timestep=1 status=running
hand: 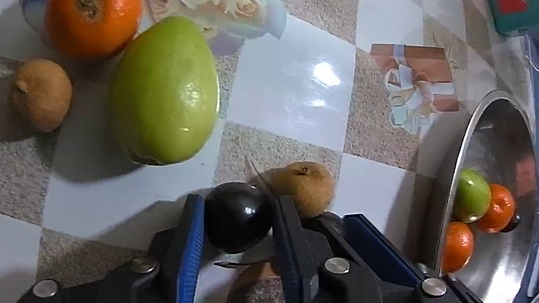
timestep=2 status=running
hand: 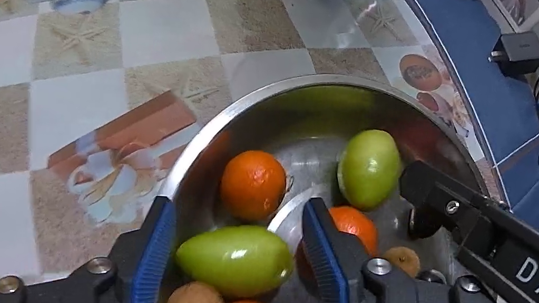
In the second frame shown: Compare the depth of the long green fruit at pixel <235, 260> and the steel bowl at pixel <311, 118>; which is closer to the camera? the long green fruit
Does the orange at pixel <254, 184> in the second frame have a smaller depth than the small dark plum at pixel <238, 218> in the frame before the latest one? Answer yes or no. no
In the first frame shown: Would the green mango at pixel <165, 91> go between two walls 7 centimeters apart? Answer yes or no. yes
